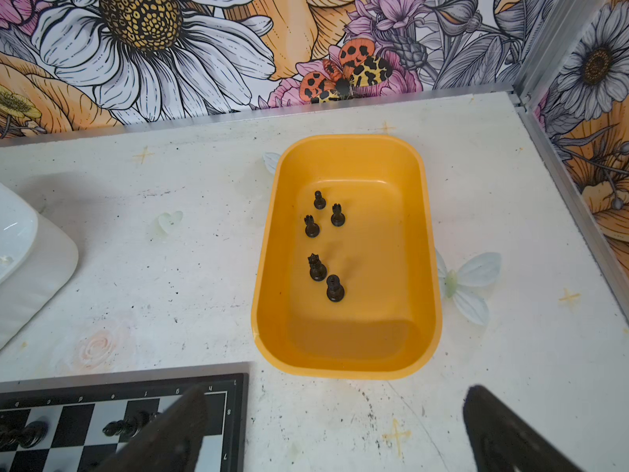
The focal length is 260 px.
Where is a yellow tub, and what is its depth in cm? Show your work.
Location: (373, 335)
Edges: (345, 378), (351, 135)
Size in the image = √((351 - 345)² + (378 - 135)²) = 243 px
Physical size ≈ 24.5 cm
Distance = focal length · physical size / size in the image = 260 · 24.5 / 243 = 26.2 cm
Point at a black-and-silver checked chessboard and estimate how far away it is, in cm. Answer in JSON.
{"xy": [77, 410], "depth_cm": 25.1}
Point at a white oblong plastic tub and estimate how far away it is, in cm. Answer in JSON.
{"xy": [22, 256], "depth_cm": 27.6}
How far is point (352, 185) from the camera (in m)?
0.357
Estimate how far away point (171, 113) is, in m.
0.459
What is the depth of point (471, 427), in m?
0.088
